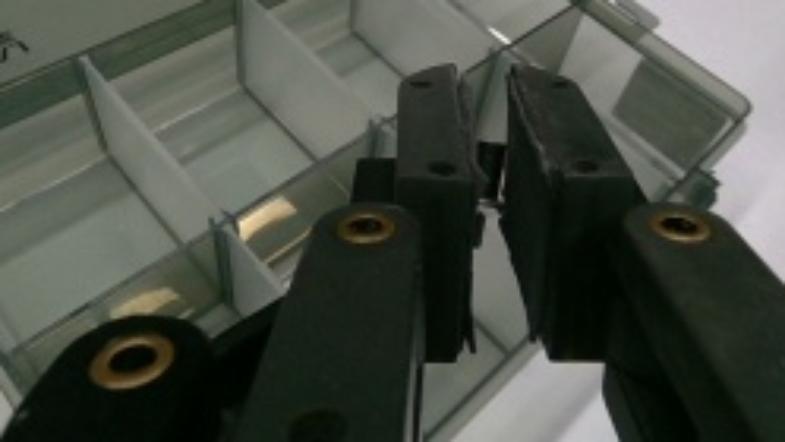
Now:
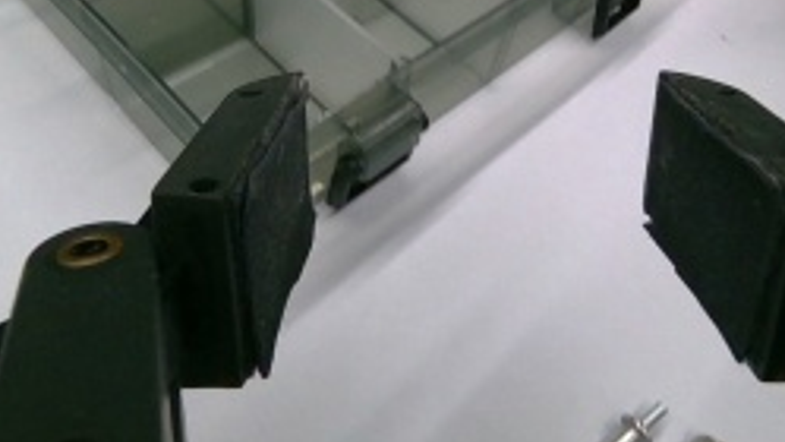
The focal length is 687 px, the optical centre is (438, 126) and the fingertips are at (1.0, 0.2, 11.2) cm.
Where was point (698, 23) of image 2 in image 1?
[760, 245]
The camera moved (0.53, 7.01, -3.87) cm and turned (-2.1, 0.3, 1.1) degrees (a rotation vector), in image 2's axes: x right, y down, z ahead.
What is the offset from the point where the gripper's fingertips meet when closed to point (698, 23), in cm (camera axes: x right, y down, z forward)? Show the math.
In image 1: (760, 245)
Lens distortion: small
Without the rotation = (760, 245) rotated by (2.1, -0.3, -1.1) degrees = (756, 213)
Parallax in y = 213 - 23 = 190 px
Pixels from centre = 213 - 126 = 87 px
Depth = (focal length · move down - pixels from centre · move ahead) / parallax = (687 · 7.01 - 87 · (-3.87)) / 190 = (4815.87 - (-336.69)) / 190 = 5152.56 / 190 = 27.1 cm
Right of the camera = (x - centre x) · depth / focal length = (698 - 438) · 27.1 / 687 = 10.3 cm
Down from the camera = (y - centre y) · depth / focal length = (23 - 126) · 27.1 / 687 = -4.1 cm
Offset = (right, down, depth) - fingertips = (10.3, -4.1, 27.1) - (1.0, 0.2, 11.2) = (9.3, -4.3, 15.9) cm
Between the fingers? no
